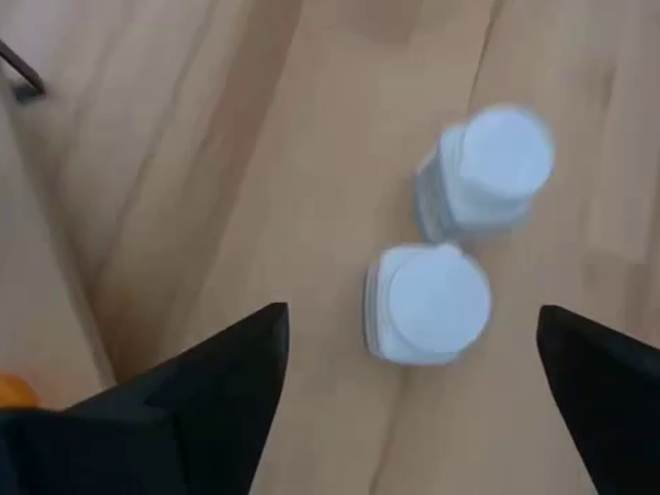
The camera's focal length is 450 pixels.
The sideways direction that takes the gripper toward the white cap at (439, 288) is right.
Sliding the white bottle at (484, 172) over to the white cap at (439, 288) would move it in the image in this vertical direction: down.
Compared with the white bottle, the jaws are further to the left in the image.
